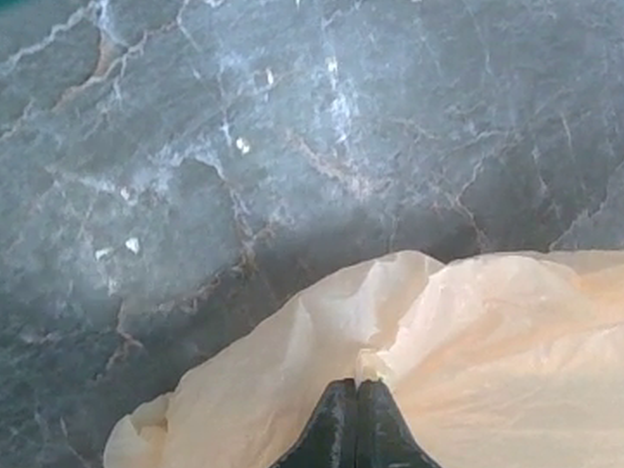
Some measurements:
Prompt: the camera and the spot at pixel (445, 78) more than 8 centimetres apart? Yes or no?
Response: Yes.

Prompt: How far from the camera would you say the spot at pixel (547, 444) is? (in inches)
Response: Depth: 7.3 inches.

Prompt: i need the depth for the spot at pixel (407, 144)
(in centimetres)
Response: 18.7 centimetres.

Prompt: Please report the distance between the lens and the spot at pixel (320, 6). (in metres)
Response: Roughly 0.170 metres from the viewpoint.

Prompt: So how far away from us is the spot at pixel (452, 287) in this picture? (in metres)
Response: I'd say 0.174 metres.

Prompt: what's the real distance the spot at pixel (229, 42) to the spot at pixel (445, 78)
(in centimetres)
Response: It's about 6.0 centimetres.

